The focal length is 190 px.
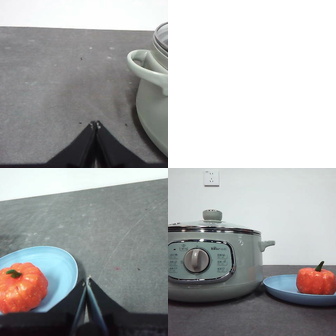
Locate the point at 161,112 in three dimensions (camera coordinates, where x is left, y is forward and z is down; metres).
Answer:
(-0.091, 0.217, 0.034)

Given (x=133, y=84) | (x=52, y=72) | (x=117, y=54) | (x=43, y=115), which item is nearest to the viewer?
(x=43, y=115)

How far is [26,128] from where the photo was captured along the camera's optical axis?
0.29 m

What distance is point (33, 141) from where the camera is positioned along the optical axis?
0.27 metres

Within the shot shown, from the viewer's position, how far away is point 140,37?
67.8 centimetres

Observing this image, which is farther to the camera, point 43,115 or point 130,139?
point 43,115

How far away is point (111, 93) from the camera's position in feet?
1.24

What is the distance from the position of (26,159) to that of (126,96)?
0.688ft

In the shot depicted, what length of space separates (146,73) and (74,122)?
15.5 centimetres

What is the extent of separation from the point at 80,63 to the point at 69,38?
0.645 ft

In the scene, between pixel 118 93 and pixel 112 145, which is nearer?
pixel 112 145

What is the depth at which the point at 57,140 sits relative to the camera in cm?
27.5

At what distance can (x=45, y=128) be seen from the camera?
0.29 metres

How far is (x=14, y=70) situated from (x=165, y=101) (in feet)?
1.16

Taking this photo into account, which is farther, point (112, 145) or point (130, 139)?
point (130, 139)

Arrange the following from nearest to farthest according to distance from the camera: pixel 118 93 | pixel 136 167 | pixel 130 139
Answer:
pixel 136 167 → pixel 130 139 → pixel 118 93

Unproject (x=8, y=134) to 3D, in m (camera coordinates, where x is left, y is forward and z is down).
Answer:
(0.111, 0.285, 0.074)

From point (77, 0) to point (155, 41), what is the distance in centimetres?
54.2

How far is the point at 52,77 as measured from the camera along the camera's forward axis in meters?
0.42

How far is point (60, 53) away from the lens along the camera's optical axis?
1.784 feet

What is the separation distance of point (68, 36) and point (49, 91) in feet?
1.10

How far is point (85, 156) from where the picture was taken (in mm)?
85

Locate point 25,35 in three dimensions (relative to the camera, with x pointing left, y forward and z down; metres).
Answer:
(0.199, 0.663, -0.164)
